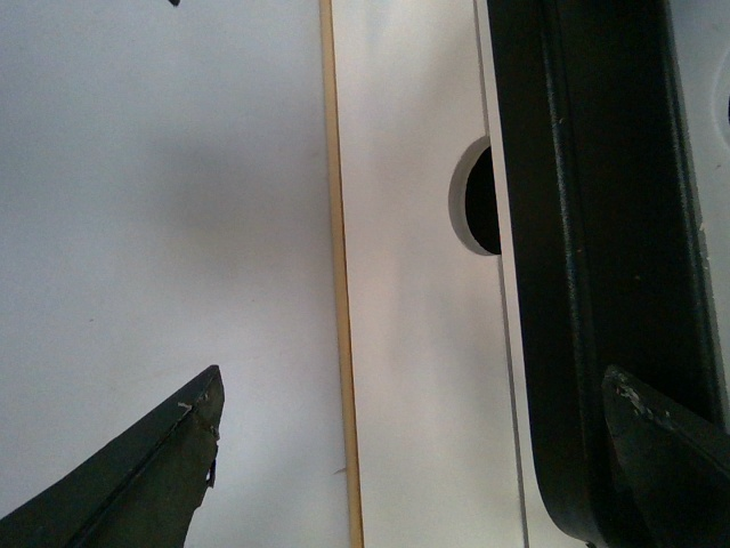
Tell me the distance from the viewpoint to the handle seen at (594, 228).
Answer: The estimated depth of the handle seen at (594, 228) from the camera is 3.5 inches.
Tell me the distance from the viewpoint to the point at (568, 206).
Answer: The estimated depth of the point at (568, 206) from the camera is 3.5 inches.
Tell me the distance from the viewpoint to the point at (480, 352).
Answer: The estimated depth of the point at (480, 352) from the camera is 5.6 inches.
